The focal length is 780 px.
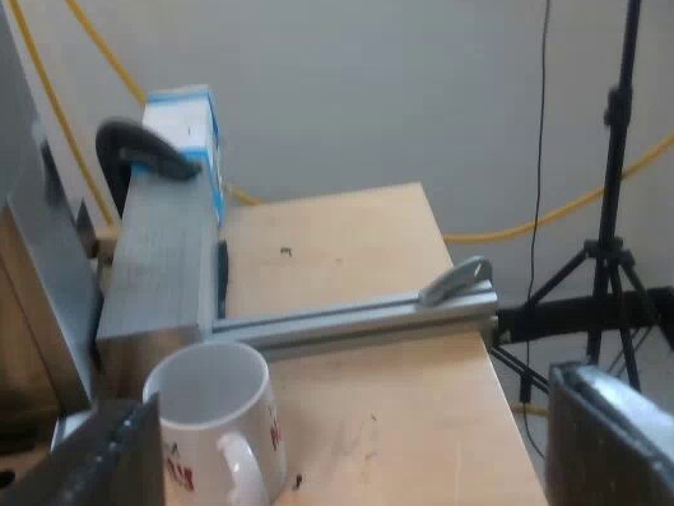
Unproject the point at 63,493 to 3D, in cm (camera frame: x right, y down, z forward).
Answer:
(-2.9, 2.5, 8.2)

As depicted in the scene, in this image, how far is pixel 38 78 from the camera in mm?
1196

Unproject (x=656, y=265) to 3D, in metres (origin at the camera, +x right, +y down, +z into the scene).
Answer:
(0.658, 0.026, 1.617)

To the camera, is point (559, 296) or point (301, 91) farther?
point (559, 296)

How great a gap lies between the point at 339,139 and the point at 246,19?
0.833 feet

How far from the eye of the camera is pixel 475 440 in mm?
552

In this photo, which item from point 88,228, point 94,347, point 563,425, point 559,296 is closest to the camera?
point 563,425

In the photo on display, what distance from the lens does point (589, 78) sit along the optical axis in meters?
1.311

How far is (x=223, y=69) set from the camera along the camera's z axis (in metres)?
1.232

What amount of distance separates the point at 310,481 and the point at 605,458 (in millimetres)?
464

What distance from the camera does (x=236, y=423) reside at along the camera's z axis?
46.8 cm

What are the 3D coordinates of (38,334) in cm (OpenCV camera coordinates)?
(-19.5, 5.3, 51.1)

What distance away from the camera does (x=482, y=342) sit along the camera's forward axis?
638 mm

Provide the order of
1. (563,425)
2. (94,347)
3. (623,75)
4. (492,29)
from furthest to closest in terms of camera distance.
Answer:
(492,29)
(623,75)
(94,347)
(563,425)

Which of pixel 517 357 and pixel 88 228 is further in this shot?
pixel 517 357

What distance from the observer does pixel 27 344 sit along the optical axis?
51.3 centimetres

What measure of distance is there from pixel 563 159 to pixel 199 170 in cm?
82.4

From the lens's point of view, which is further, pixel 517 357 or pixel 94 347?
pixel 517 357

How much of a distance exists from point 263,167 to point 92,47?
0.331m

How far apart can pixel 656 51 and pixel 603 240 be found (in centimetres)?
33.8

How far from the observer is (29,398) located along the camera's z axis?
539 millimetres

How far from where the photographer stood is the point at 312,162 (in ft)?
4.416

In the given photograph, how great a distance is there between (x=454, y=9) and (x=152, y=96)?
1.696 ft
